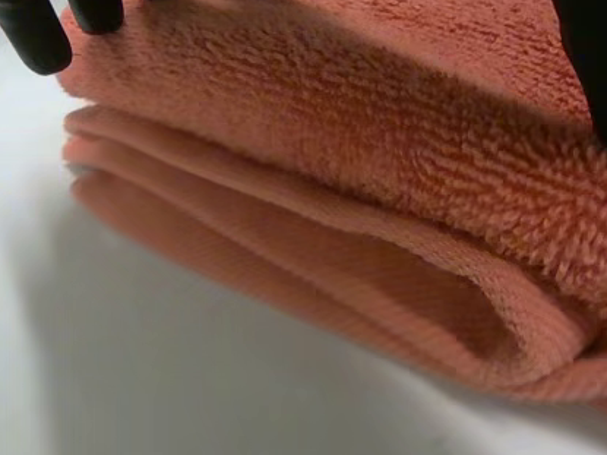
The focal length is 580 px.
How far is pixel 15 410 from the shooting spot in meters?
0.233

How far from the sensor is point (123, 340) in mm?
253

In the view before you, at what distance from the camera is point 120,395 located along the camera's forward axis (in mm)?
234

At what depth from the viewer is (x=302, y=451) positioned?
21.2 cm

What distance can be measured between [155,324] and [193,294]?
2.2 cm

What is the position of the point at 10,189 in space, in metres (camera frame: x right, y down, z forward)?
(-0.178, -0.023, 0.338)

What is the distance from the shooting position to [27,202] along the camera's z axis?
328mm

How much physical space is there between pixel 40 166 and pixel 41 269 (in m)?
0.093

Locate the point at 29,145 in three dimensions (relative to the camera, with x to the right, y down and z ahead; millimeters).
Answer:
(-183, -55, 370)

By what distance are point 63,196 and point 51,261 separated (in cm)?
5.2

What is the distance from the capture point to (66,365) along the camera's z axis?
247mm

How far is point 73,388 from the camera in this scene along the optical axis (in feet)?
0.781

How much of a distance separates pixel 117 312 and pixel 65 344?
0.027 m

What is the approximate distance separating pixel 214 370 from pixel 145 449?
0.040 meters

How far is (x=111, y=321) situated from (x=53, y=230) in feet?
0.263

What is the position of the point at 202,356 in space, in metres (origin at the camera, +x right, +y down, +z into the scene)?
(-0.043, 0.054, 0.244)

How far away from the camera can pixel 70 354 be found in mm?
250

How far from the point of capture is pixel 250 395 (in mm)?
229
